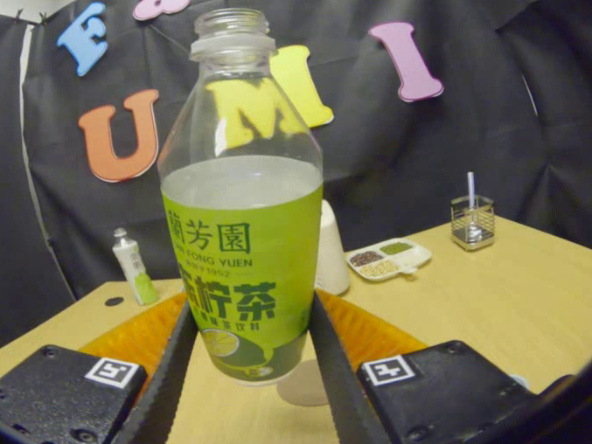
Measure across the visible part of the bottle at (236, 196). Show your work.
Real size ≈ 5.7 cm
Edge pixels: (163, 196), (321, 196)
Size in pixels = 321 − 163 = 158 px
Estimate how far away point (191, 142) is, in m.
0.093
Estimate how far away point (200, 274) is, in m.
0.099
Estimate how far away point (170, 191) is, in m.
0.096
